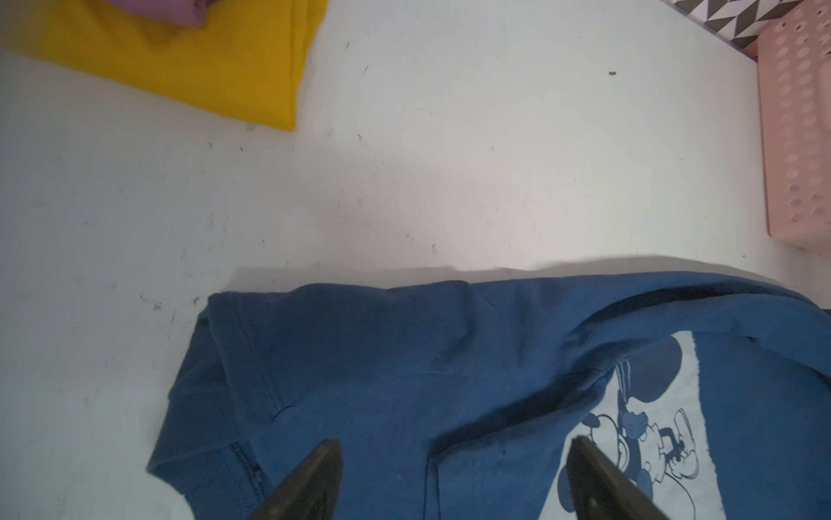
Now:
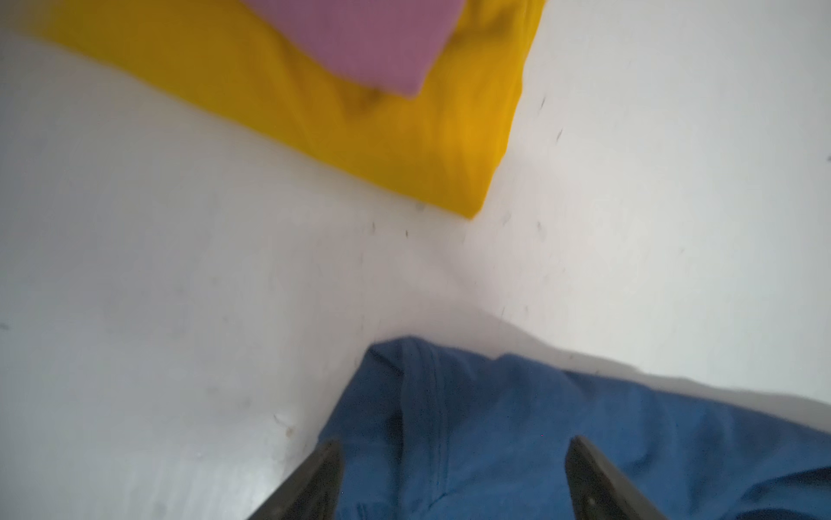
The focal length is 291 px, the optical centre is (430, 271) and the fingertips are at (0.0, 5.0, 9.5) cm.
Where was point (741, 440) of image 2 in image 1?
[544, 298]
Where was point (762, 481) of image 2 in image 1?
[577, 326]
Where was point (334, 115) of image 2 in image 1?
[140, 48]
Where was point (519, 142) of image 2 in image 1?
[331, 74]
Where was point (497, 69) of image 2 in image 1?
[270, 3]
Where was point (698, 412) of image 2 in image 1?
[510, 289]
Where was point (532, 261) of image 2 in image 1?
[358, 163]
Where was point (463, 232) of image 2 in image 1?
[292, 144]
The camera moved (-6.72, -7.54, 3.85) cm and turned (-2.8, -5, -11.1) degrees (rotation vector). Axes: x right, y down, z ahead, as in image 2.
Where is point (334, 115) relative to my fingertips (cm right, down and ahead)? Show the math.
In image 1: (140, 48)
Lens distortion: small, but non-square pixels can throw off triangulation
Estimated depth: about 9.2 cm
Right of the camera: about -3.1 cm
Down from the camera: about -4.7 cm
Offset = (right, down, depth) - fingertips = (-3.1, -4.7, 9.2) - (0.0, 5.0, 9.5) = (-3.1, -9.7, -0.3) cm
Between the fingers? no
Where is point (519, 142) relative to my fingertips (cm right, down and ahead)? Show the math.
In image 1: (331, 74)
Lens distortion: small
Without the rotation = (331, 74) rotated by (2.8, 5, 11.1) degrees = (397, 43)
Parallax in x = 397 - 519 = -122 px
Pixels from centre = 397 - 430 = -33 px
Depth = (focal length * move right - pixels from centre * move ahead) / parallax = (291 * (-6.72) - (-33) * 3.85) / (-122) = (-1955.52 - (-127.05)) / (-122) = -1828.47 / (-122) = 15.0 cm
Right of the camera: about 4.6 cm
Down from the camera: about -6.2 cm
Offset = (right, down, depth) - fingertips = (4.6, -6.2, 15.0) - (0.0, 5.0, 9.5) = (4.6, -11.2, 5.5) cm
Between the fingers? no
